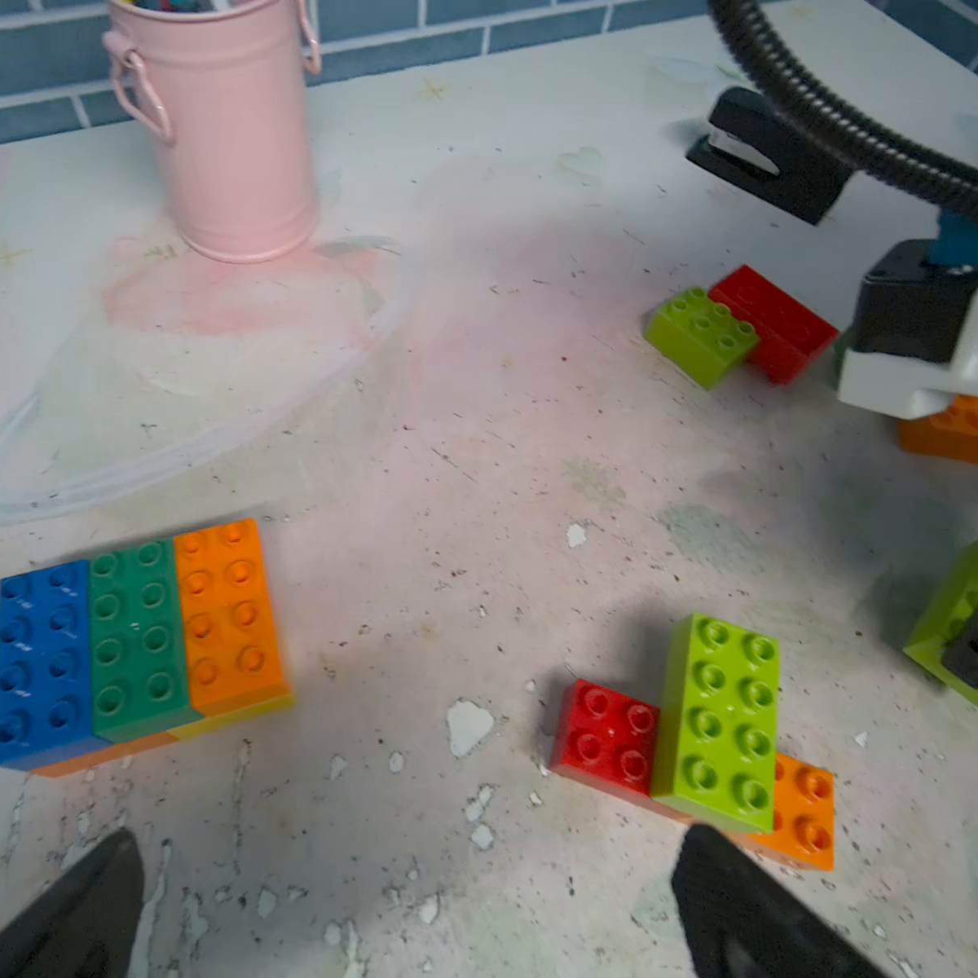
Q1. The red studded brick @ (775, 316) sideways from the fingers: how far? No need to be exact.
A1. Right by 20 cm.

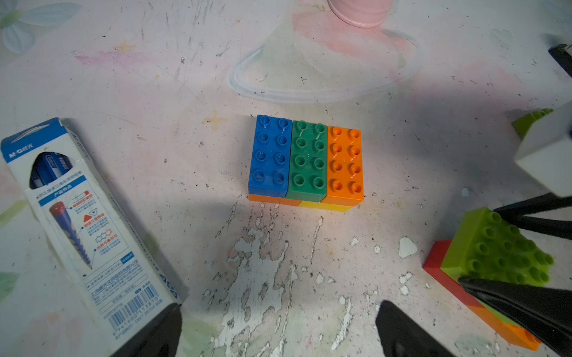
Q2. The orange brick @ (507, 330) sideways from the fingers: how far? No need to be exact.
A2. Right by 20 cm.

